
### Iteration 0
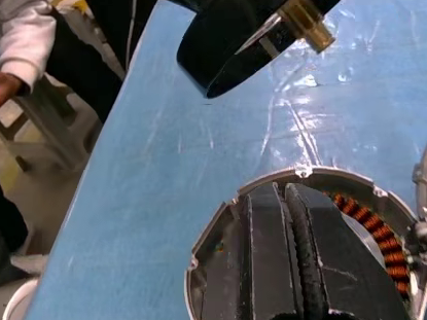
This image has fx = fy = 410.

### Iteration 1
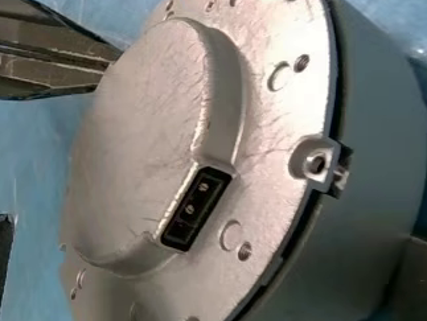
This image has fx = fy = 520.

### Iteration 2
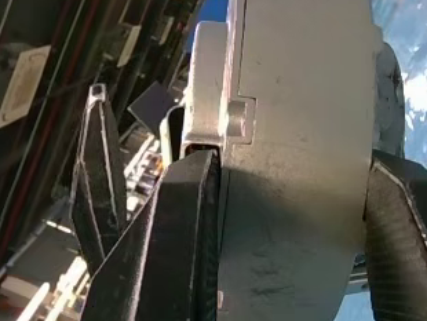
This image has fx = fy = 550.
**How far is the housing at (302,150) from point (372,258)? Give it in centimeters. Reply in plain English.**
The estimated distance from point (372,258) to the housing at (302,150) is 2.0 cm.

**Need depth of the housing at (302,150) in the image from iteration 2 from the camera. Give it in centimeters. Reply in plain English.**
The estimated depth of the housing at (302,150) in the image from iteration 2 from the camera is 9.1 cm.

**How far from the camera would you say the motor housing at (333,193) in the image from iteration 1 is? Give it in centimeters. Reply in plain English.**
The range from the camera to the motor housing at (333,193) in the image from iteration 1 is 8.2 cm.

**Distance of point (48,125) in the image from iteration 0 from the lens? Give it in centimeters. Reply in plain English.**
Seen from the camera, point (48,125) in the image from iteration 0 lies at a depth of 123.9 cm.

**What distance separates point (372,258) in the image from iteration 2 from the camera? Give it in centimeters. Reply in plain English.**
The estimated depth of point (372,258) in the image from iteration 2 from the camera is 8.7 cm.

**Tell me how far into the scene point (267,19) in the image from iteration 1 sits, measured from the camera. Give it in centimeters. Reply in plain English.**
Point (267,19) in the image from iteration 1 sits 9.6 cm from the camera.

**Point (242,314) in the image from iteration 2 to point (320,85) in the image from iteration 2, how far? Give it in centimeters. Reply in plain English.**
Measured point to point, point (242,314) in the image from iteration 2 and point (320,85) in the image from iteration 2 are 4.6 cm apart.

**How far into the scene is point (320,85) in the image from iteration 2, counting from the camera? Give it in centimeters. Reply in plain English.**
The camera depth at point (320,85) in the image from iteration 2 is 9.3 cm.

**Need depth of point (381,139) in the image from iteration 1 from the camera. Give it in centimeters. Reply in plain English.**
From the lens, point (381,139) in the image from iteration 1 is about 8.7 cm away.

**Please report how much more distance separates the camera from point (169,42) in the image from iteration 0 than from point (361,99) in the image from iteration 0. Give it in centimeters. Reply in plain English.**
Relative to the camera, point (169,42) in the image from iteration 0 is deeper than point (361,99) in the image from iteration 0 by 12.3 cm.

